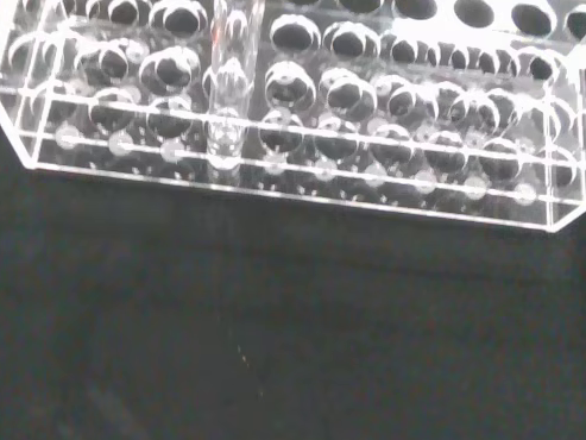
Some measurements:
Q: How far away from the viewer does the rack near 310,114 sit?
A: Roughly 29.0 centimetres from the viewpoint.
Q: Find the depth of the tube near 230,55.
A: Roughly 26.4 centimetres.
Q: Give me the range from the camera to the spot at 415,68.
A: 30.9 centimetres or so.
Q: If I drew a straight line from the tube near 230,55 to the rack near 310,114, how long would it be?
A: About 4.4 centimetres.
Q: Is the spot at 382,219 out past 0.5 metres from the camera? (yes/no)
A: No.
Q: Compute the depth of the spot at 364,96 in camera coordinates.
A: Somewhere near 30.5 centimetres.
